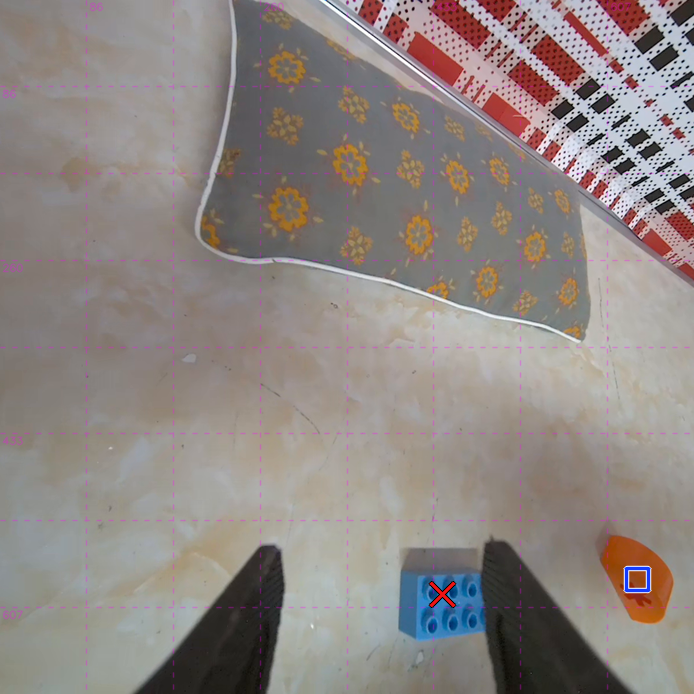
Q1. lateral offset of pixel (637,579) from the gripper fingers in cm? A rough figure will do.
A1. Right 23 cm

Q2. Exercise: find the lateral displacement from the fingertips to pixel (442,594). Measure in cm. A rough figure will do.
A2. Right 4 cm

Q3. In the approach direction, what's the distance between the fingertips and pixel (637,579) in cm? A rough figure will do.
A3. 16 cm

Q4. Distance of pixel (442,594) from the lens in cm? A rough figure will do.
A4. 24 cm

